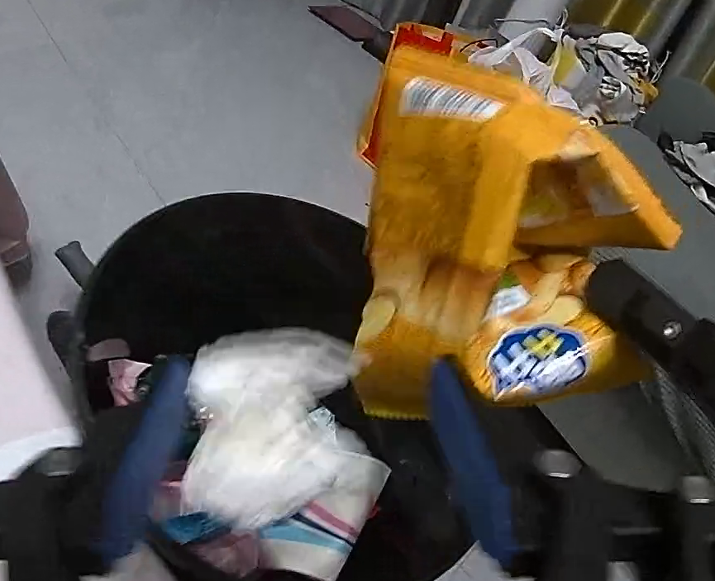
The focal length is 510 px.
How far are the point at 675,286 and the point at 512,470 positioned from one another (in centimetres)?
61.2

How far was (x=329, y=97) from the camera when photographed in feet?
4.347

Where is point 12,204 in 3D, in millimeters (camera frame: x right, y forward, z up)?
(-413, 503, 95)

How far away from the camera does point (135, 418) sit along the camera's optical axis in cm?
9.2

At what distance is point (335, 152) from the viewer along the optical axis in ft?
3.792

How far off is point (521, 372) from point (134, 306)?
0.624 ft

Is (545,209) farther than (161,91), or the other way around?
(161,91)

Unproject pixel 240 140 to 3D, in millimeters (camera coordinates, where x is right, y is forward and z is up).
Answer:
(-248, 1035, 321)

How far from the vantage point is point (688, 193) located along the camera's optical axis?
34.53 inches

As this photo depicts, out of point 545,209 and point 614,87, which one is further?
point 614,87

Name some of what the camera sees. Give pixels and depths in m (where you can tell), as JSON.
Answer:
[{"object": "black bin", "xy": [235, 244], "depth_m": 0.293}, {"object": "yellow snack bag", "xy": [491, 235], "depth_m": 0.144}, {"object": "white wad", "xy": [267, 434]}]

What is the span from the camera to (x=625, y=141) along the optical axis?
864 mm

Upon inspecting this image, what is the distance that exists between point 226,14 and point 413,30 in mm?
812

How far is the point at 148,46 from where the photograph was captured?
1.127 m

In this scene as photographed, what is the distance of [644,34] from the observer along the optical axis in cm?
132.8

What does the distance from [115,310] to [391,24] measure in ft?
6.863

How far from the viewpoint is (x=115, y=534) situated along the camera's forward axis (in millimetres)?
68

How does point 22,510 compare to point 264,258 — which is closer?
point 22,510
